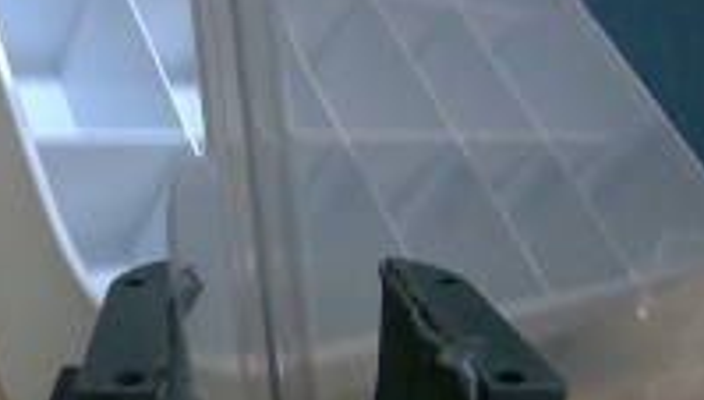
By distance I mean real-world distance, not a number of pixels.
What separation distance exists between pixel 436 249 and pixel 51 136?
3.97 inches

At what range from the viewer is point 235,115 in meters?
0.090

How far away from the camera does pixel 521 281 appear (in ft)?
0.674

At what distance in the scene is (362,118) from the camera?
18.7 centimetres

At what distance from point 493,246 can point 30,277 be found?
115 mm

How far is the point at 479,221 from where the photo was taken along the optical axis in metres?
0.202

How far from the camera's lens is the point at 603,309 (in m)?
0.224

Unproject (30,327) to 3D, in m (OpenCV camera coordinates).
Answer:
(-0.078, 0.031, 0.176)

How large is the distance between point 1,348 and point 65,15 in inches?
4.92

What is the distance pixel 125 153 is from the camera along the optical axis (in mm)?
208

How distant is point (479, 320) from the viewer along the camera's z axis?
3.50 inches

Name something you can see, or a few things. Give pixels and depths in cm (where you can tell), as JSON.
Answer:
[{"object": "lid", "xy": [535, 200], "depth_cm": 22.1}, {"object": "box", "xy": [58, 146]}]

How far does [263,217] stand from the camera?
0.089 m

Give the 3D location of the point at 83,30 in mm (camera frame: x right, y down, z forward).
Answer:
(-94, -60, 263)
